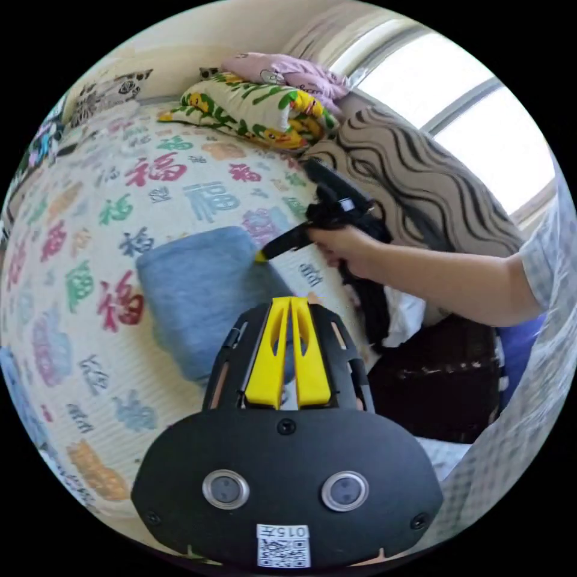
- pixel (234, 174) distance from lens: 511mm.
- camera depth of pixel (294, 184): 658mm.
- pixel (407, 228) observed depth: 598mm.
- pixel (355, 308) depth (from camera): 533mm.
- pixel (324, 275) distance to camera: 518mm.
